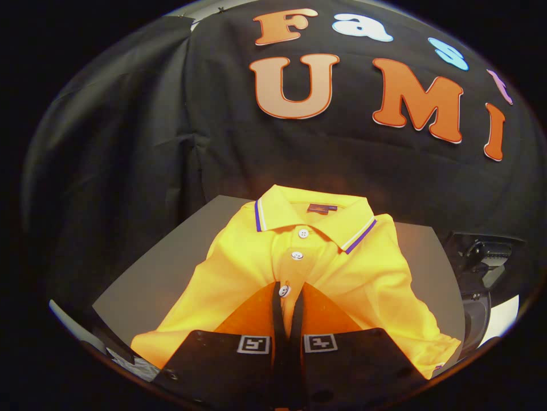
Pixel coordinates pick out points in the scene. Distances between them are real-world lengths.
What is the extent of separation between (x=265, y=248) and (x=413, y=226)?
0.266m

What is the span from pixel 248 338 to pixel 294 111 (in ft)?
2.253

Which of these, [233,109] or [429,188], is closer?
[429,188]

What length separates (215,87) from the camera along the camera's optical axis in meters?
0.591

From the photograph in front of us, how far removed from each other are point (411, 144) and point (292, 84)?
0.486 metres

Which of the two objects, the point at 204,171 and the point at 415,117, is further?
the point at 204,171

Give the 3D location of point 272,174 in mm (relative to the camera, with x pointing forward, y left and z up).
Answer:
(747, 7, 144)

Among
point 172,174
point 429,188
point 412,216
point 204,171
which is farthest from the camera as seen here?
point 204,171

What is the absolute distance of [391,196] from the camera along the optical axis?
0.599m

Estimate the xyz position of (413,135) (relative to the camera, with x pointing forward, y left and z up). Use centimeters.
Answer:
(44.9, -48.0, 28.8)

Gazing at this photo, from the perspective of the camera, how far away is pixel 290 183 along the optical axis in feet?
2.410

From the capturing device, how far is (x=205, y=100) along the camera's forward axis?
0.629 metres

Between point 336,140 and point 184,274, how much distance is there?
61.7 centimetres

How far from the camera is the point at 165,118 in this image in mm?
571

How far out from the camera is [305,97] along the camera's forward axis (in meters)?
0.528

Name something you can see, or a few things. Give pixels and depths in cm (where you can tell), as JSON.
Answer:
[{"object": "yellow polo shirt", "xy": [374, 268]}, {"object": "grey tabletop", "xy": [169, 268], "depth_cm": 22.0}]

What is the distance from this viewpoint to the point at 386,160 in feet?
1.775

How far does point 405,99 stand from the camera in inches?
15.29
